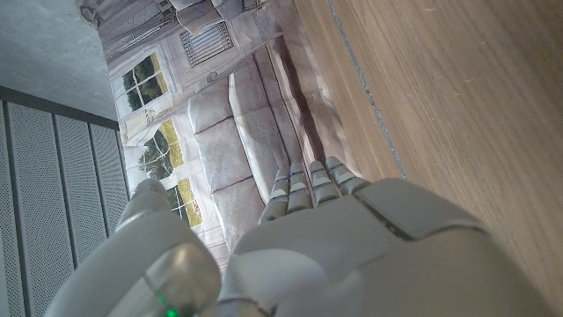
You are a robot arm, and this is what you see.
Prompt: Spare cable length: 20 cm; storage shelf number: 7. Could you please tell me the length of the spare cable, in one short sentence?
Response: The spare cable is 20 cm long.

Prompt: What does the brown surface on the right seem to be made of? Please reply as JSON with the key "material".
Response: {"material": "wood or wood-effect laminate"}

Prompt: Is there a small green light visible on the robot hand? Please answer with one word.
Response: Yes

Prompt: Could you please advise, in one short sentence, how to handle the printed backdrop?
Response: Hold it gently by its edges so that the printed surface doesn't crease or tear.

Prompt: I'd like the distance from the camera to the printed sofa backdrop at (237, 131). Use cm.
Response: 61.6cm

